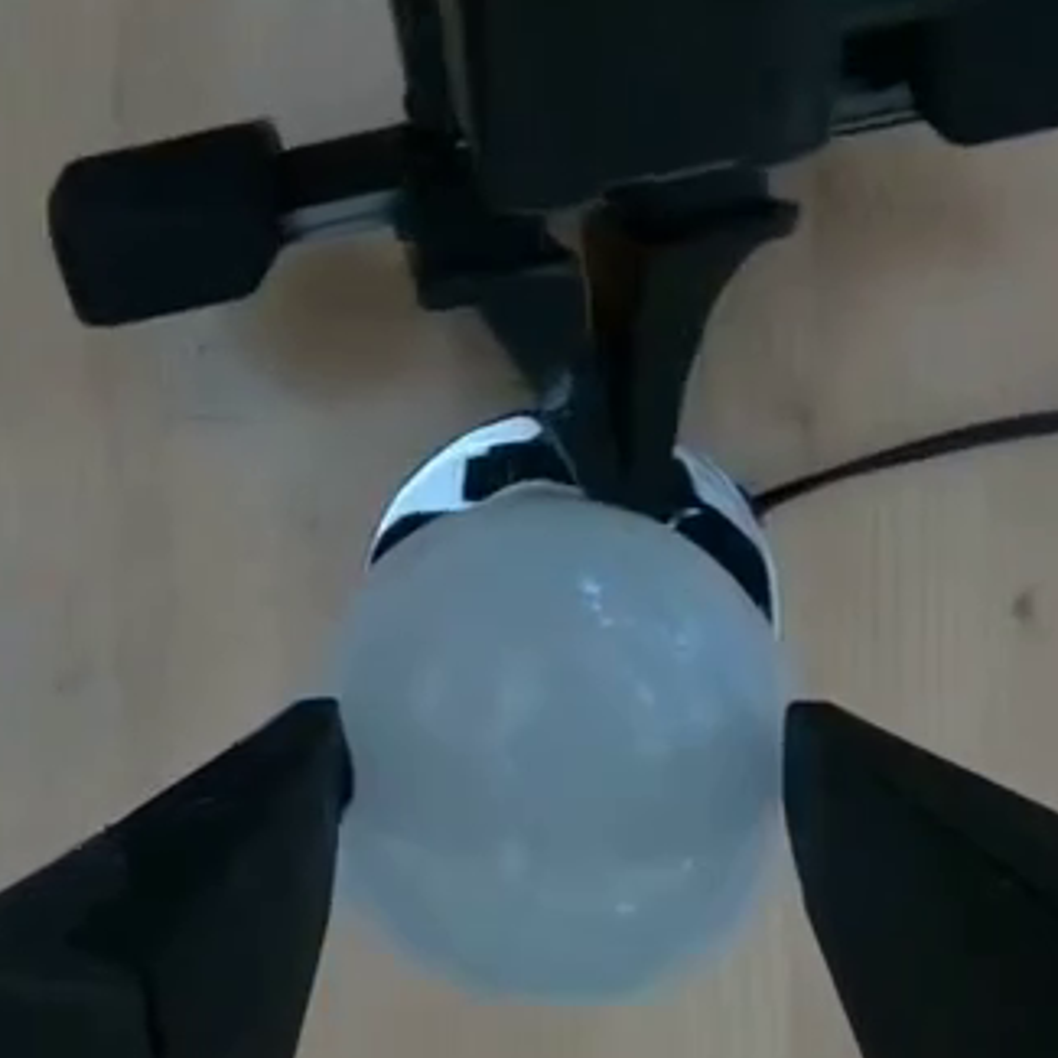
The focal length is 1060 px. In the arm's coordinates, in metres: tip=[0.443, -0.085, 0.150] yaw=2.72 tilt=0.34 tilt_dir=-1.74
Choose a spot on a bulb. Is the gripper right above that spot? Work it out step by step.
Bulb: at (558, 659)
Going straight down, the gripper lands at: (555, 733)
Error right in the image: about 0.000 m
Error up in the image: about 0.008 m
Image right, in the arm's axes = (cos(yaw), sin(yaw)) = (cos(2.72), sin(2.72)) = (-0.912, 0.409)
Image up, in the arm's axes = (-sin(yaw), cos(yaw)) = (-0.409, -0.912)
Move = error right * image right + error up * image up = 0.000 * (-0.912, 0.409) + 0.008 * (-0.409, -0.912) = (-0.003, -0.007) m
New position = tip + move = (0.443, -0.085) + (-0.003, -0.007) = (0.440, -0.092) m
Length of the move = sqrt((-0.003)^2 + (-0.007)^2) = 0.008 m
Lined up (within 0.02 m)? 0.008 < 0.02, so yes
